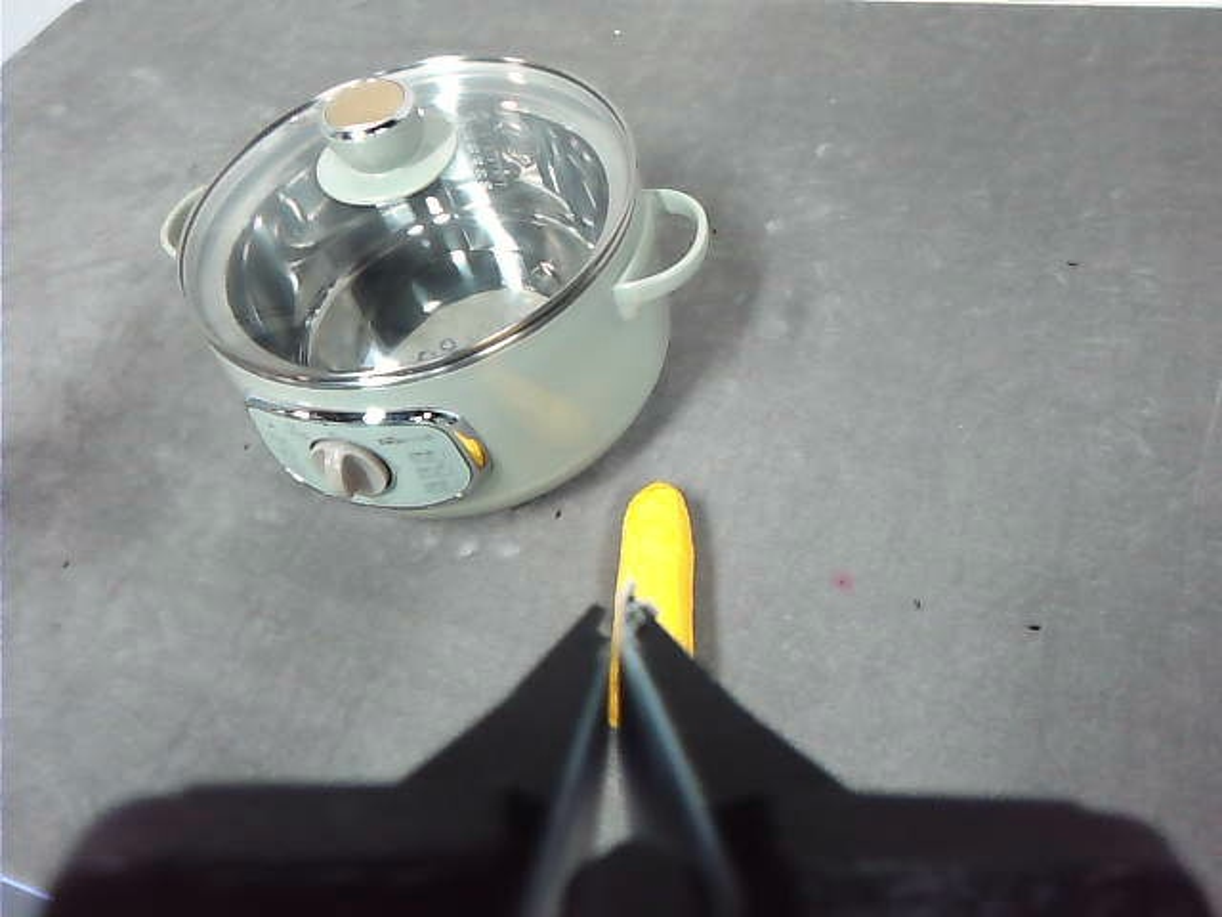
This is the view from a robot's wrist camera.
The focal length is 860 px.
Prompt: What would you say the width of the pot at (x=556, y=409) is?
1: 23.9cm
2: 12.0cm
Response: 1

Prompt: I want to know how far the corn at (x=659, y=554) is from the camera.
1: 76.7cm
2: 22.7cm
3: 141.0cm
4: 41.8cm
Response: 4

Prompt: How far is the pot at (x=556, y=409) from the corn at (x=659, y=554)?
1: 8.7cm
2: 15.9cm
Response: 1

